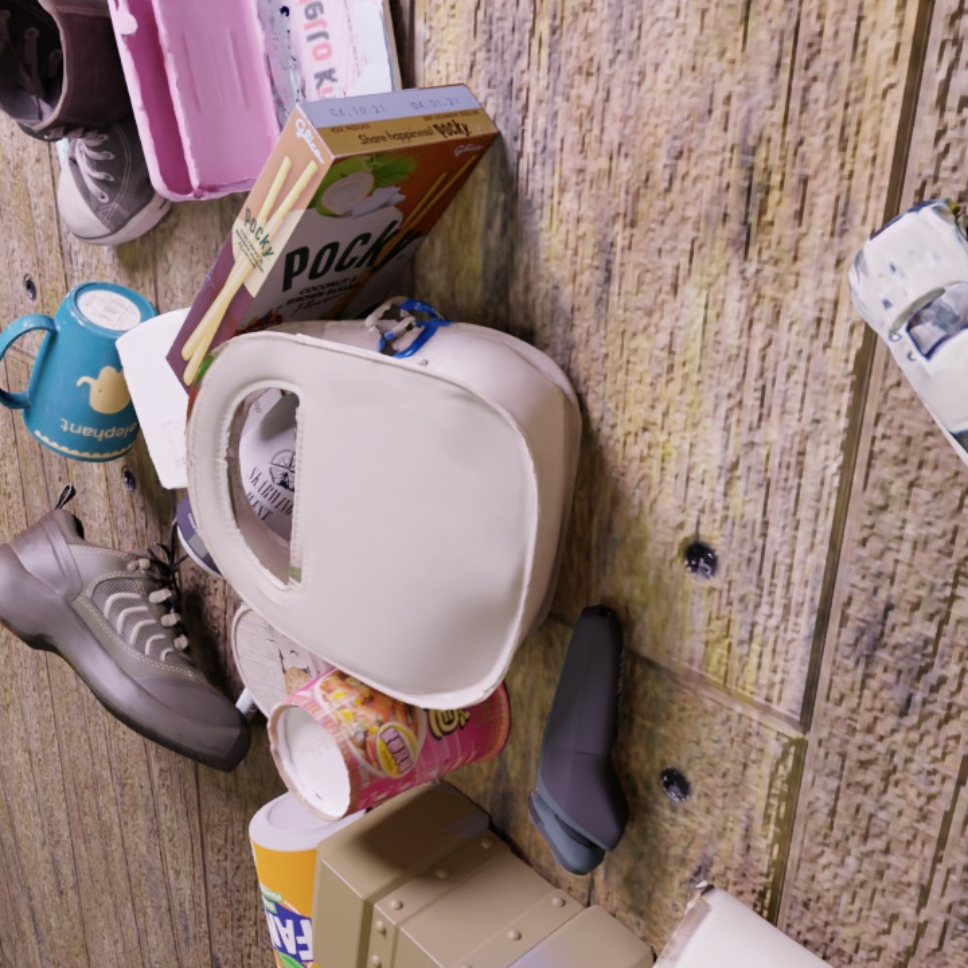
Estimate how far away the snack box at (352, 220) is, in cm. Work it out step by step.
Endpoints: (401, 90), (187, 393)
Physical size ≈ 18.5 cm
Size in the image = sqrt((401 - 187)^2 + (393 - 90)^2) = 371 px
Focal length ≈ 1230 px
Distance = focal length * physical size / size in the image = 1230 * 18.5 / 371 = 61.3 cm
